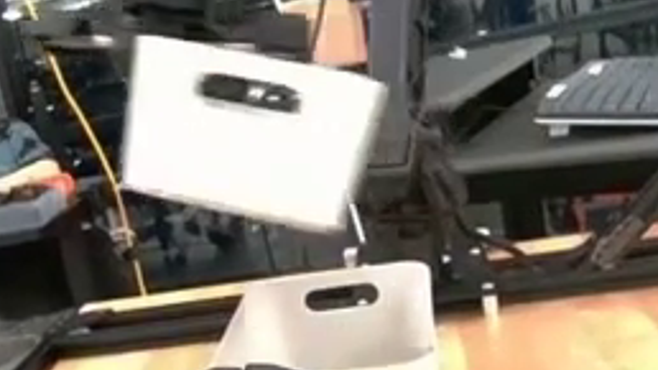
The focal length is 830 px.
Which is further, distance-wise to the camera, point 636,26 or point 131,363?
point 636,26

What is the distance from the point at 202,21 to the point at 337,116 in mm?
114

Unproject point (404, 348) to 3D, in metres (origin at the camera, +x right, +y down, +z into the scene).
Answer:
(0.057, 0.129, 0.664)

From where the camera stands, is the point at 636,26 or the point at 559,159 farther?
the point at 636,26

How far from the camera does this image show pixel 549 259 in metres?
0.785

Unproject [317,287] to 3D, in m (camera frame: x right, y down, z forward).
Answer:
(-0.011, 0.082, 0.663)

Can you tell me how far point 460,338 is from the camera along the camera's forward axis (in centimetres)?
70.8

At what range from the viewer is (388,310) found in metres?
0.664

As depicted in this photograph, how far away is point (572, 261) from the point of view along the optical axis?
776 millimetres

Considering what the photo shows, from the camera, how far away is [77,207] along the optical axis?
7.789ft

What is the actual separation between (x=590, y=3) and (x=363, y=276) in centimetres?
282.3

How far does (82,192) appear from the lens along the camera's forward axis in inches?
95.38

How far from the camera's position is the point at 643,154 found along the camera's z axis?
981 mm

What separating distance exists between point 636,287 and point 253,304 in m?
0.333

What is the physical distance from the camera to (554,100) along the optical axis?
113.9 cm

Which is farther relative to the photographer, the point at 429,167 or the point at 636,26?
the point at 636,26

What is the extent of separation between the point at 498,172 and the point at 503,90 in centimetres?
32.6
